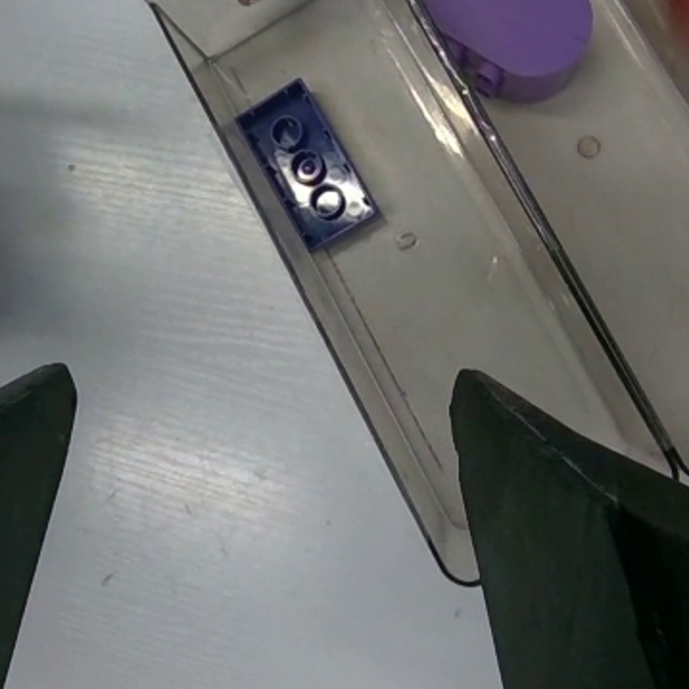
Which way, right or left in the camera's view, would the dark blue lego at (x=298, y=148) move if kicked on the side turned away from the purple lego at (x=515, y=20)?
Right
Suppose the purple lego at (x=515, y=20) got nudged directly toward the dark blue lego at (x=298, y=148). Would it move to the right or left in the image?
Left
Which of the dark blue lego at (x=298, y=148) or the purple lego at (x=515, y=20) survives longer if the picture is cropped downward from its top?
The dark blue lego
